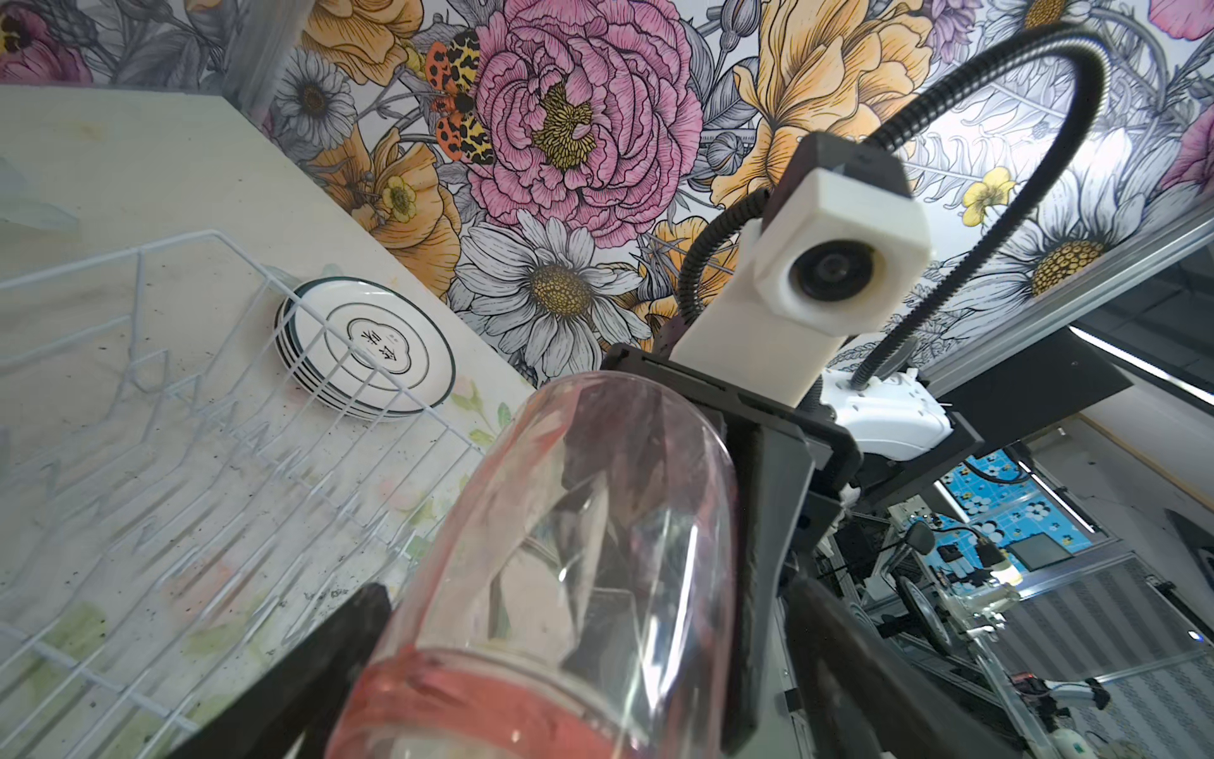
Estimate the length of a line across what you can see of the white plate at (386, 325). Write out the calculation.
Physical size ≈ 16.5 cm
Edge pixels: (307, 353), (443, 335)
Size in the image = √((443 − 307)² + (353 − 335)²) = 137 px
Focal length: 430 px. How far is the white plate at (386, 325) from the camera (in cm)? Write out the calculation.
Depth = focal length × physical size ÷ size in the image = 430 × 16.5 ÷ 137 = 51.8 cm
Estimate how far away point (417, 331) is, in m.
0.545
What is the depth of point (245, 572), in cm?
31.4
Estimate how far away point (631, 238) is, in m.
0.661
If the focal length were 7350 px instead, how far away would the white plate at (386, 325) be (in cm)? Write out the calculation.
Depth = focal length × physical size ÷ size in the image = 7350 × 16.5 ÷ 137 = 885.2 cm
